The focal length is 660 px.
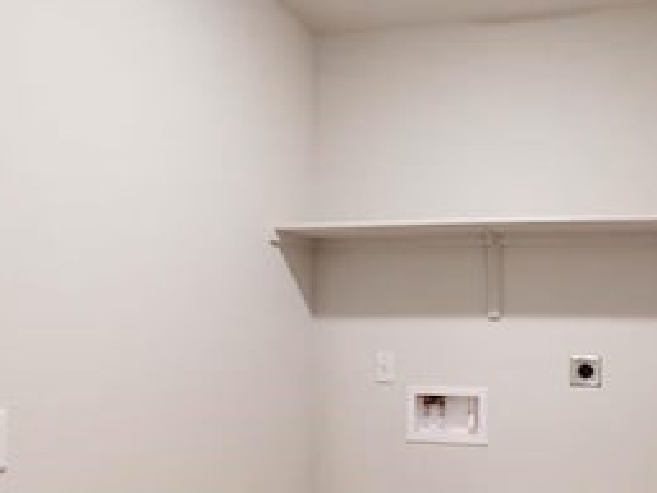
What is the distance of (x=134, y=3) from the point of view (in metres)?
1.82

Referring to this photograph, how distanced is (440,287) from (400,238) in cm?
24

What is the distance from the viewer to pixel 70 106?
1.62 m

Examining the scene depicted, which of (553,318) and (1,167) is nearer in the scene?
(1,167)

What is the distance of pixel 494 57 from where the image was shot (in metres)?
2.40

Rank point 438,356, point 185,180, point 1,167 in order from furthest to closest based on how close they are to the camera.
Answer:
1. point 438,356
2. point 185,180
3. point 1,167

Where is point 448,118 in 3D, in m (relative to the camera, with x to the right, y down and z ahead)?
(0.46, -0.47, 2.46)

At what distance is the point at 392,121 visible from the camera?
256 centimetres

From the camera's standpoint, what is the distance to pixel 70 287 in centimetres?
159

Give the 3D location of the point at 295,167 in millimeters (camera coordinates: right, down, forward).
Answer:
(-86, -279, 2533)

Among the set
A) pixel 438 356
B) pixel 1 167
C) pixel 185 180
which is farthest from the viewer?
pixel 438 356

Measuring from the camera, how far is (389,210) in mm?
2528

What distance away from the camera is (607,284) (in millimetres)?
2152

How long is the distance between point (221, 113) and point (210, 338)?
0.66 m

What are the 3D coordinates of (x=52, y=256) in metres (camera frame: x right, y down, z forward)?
(-0.53, 0.03, 1.55)

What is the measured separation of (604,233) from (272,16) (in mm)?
1350

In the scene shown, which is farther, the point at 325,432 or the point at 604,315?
the point at 325,432

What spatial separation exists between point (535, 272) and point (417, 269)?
441 mm

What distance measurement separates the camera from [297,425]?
2.45 m

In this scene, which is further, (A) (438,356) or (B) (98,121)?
(A) (438,356)

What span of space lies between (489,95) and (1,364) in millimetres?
1713

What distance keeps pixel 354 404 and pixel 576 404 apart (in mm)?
841

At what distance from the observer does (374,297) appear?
2520 millimetres
